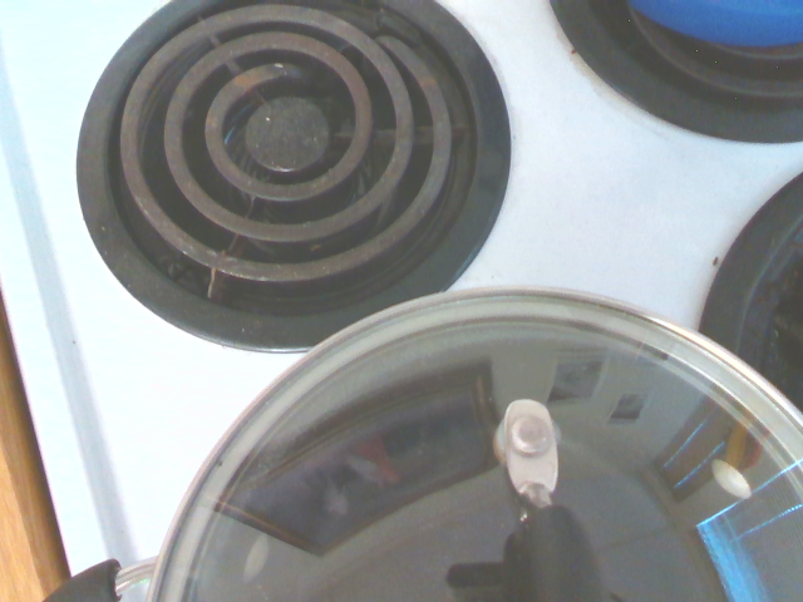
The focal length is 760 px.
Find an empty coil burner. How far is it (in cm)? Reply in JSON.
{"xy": [291, 158], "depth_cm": 31.5}
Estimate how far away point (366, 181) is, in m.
0.318
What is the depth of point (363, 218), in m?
0.306
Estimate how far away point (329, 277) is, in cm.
30.1
